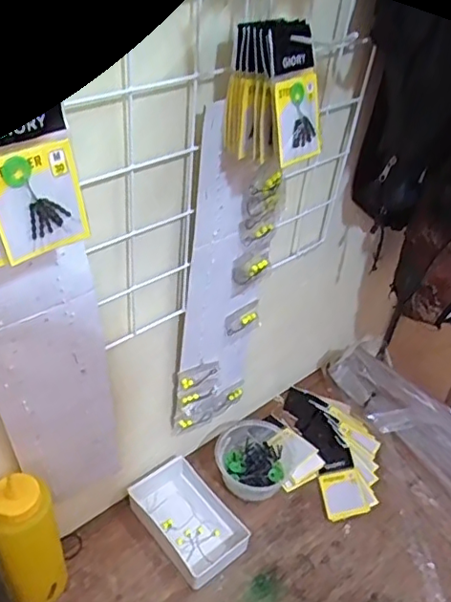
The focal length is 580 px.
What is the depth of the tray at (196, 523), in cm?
70.9
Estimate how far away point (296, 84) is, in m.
0.421
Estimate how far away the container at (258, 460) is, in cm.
75.7
